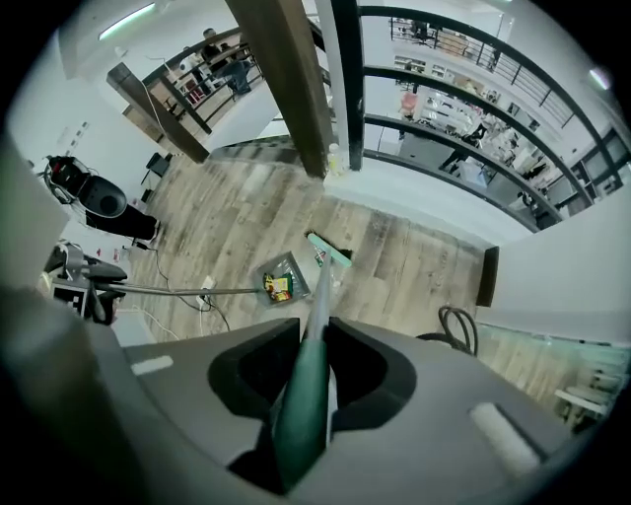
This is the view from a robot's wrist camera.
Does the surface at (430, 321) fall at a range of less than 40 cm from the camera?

no

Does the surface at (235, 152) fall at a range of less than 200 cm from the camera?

yes

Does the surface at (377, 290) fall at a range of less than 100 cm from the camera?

yes

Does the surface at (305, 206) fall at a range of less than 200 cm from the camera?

yes

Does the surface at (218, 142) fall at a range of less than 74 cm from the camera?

no

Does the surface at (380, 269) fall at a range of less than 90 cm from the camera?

yes

